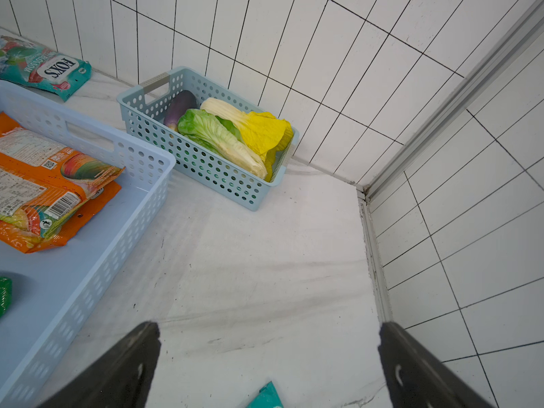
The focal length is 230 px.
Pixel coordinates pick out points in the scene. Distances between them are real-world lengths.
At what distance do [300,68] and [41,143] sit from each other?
459 mm

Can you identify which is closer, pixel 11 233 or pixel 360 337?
pixel 11 233

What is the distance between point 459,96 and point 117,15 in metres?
0.71

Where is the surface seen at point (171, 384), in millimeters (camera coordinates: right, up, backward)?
(-110, -185, -250)

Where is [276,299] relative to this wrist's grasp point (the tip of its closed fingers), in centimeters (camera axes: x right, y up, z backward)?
(0.7, -8.7, -25.8)

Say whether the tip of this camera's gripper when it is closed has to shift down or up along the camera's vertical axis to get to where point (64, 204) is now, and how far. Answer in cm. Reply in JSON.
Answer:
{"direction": "up", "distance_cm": 5.0}

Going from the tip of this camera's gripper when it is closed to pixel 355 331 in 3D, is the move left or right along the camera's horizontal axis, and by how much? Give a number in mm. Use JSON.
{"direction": "right", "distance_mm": 135}

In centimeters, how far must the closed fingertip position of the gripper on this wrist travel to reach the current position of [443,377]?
5.8

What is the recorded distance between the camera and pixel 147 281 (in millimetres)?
301

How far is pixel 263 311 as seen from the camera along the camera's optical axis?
0.34 meters

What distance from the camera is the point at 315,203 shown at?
1.726 ft

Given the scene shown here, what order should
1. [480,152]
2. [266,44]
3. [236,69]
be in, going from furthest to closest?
[236,69], [266,44], [480,152]

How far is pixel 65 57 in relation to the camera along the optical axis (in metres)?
0.47

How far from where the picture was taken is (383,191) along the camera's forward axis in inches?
24.90

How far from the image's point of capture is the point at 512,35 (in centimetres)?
38.7

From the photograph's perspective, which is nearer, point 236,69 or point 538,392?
point 538,392

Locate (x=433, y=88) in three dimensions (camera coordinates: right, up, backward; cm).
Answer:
(33.3, 22.1, -47.3)

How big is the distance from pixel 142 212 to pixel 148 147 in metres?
0.10

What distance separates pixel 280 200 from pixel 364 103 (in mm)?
280

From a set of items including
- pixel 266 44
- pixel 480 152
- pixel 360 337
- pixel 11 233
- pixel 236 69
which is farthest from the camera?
pixel 236 69

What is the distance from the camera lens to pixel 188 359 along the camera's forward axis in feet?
0.88

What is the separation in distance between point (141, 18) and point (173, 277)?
19.63 inches

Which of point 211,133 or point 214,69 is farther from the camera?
point 214,69

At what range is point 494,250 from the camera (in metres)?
0.34

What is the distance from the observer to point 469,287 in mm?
359

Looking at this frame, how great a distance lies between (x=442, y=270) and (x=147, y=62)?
736mm

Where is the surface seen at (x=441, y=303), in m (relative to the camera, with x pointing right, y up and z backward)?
(0.290, -0.159, -0.393)
